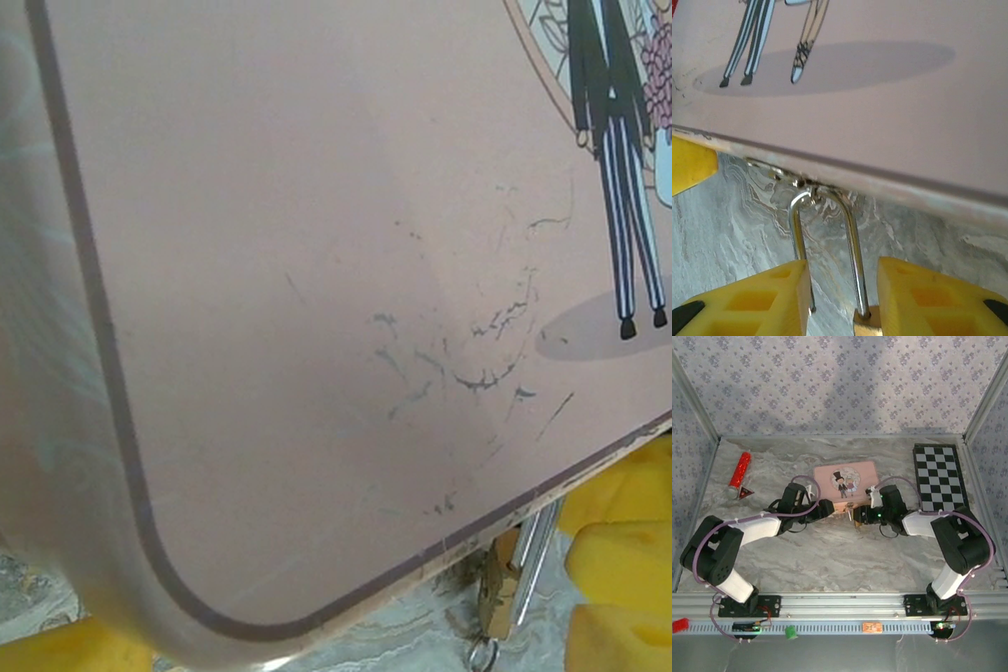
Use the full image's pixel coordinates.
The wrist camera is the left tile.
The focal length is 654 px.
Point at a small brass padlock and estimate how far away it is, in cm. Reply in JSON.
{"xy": [498, 577], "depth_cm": 20.1}
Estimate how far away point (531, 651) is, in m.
0.240
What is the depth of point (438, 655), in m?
0.204
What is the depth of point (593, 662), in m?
0.083
